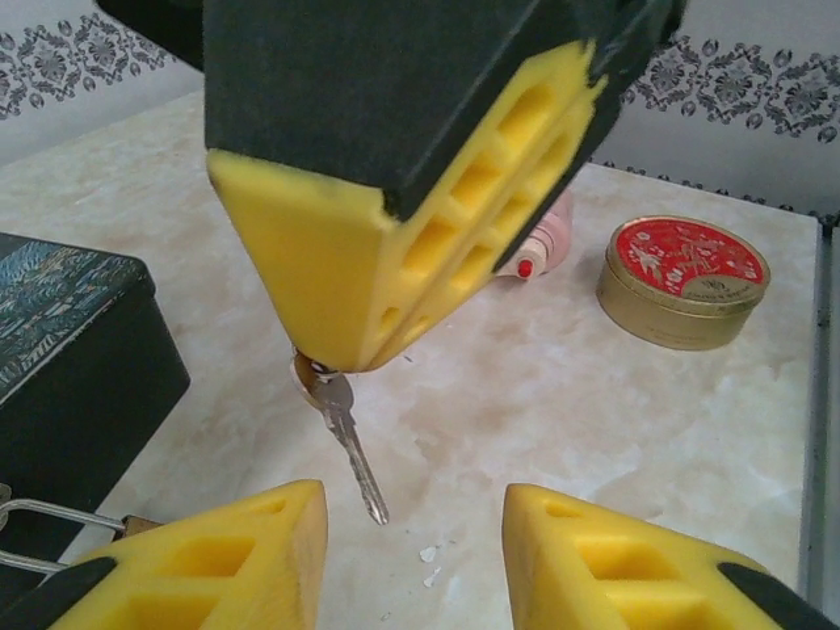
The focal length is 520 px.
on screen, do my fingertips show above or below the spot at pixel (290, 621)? Above
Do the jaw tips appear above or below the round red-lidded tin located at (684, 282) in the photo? Below
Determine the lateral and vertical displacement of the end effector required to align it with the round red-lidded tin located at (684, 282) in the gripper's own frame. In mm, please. right 165 / down 46
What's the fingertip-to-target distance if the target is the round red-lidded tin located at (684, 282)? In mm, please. 283
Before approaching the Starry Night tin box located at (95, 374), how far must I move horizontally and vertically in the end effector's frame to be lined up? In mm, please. left 143 / down 51
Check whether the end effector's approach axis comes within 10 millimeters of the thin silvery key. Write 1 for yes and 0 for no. 0
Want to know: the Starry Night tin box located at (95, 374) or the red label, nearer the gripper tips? Starry Night tin box
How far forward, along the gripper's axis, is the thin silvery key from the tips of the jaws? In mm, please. 11
